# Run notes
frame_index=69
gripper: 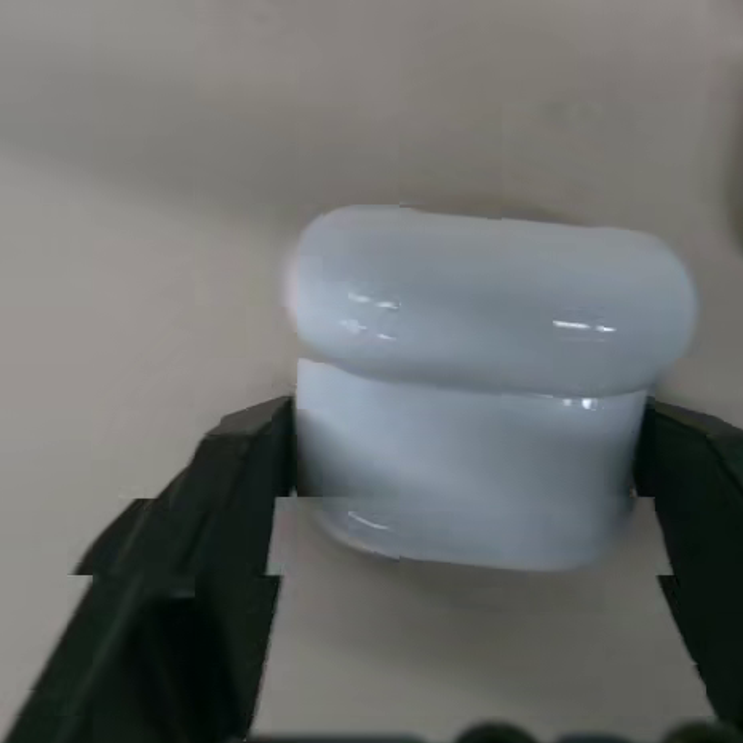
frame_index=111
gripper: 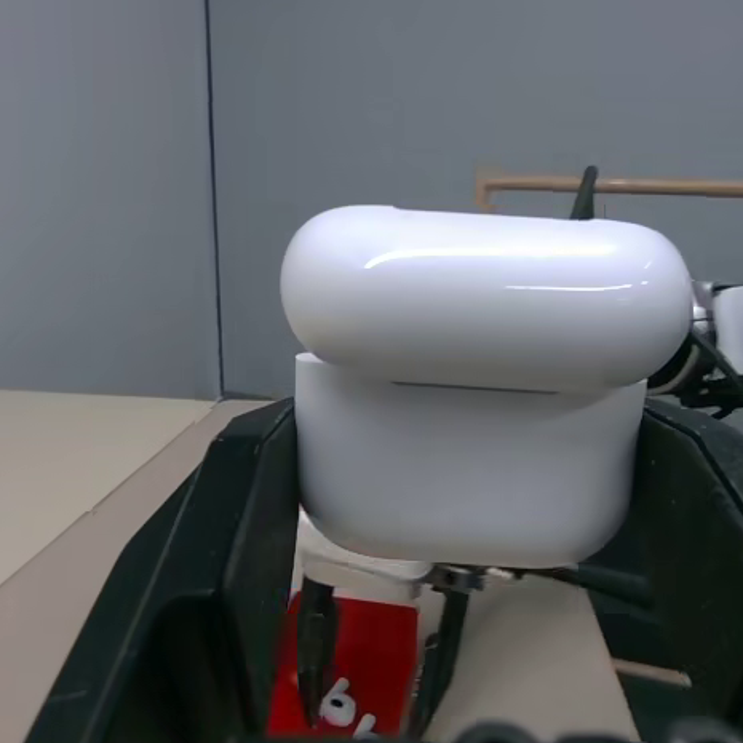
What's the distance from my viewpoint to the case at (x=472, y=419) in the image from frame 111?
Somewhere near 8.3 centimetres.

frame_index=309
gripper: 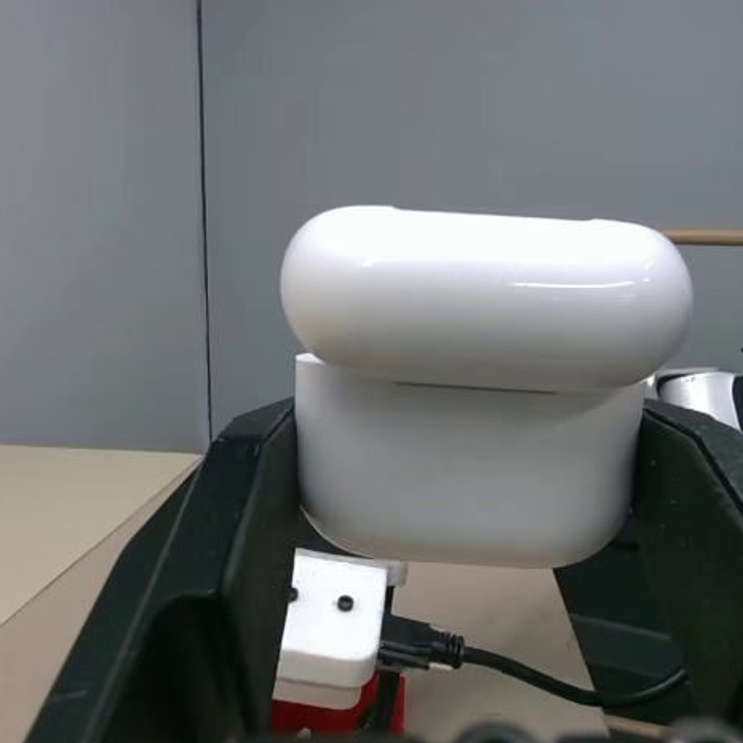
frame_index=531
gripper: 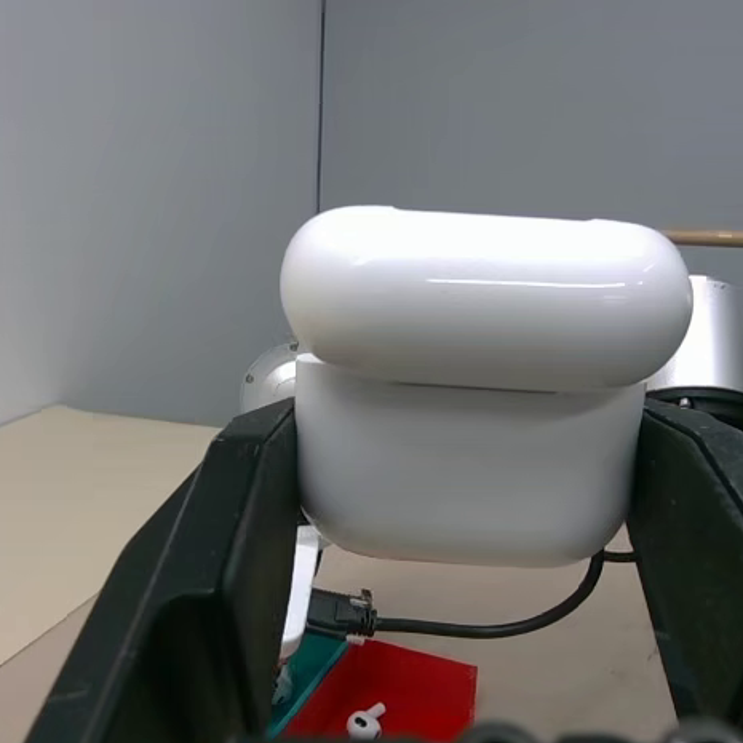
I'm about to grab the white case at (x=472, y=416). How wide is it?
My estimate is 4.7 centimetres.

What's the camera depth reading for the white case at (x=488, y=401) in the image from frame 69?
Looks like 8.5 centimetres.

